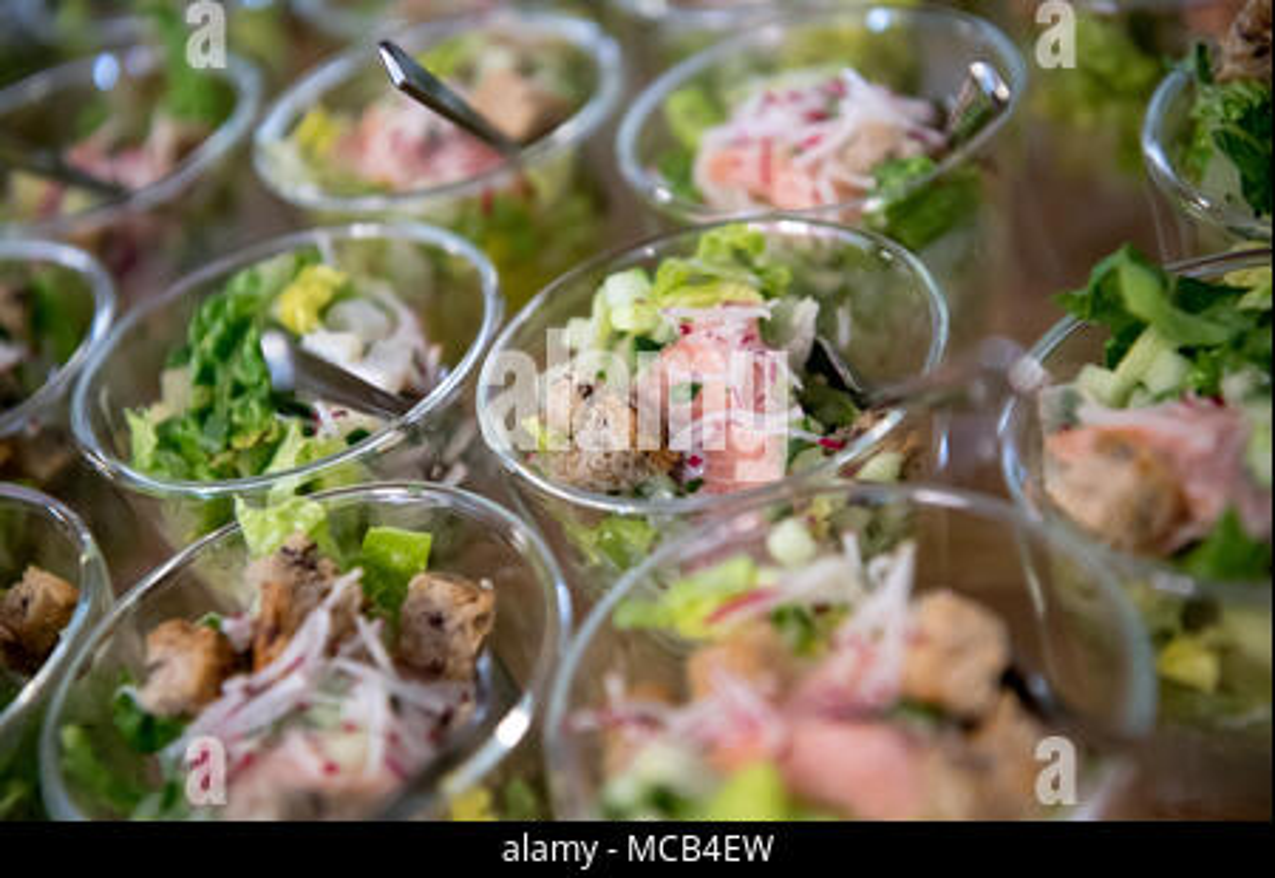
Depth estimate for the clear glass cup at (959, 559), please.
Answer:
11.3 inches, roughly.
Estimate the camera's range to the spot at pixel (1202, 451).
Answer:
Maybe 11.1 inches.
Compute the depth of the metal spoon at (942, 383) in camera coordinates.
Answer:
About 11.7 inches from the camera.
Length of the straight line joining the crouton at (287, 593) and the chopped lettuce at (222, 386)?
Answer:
Straight line: 3.0 inches.
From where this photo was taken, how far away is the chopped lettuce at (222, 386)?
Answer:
Maybe 14.7 inches.
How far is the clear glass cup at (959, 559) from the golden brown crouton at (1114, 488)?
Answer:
Roughly 1.0 inches in a straight line.
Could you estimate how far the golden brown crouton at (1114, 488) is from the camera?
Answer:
About 10.9 inches from the camera.
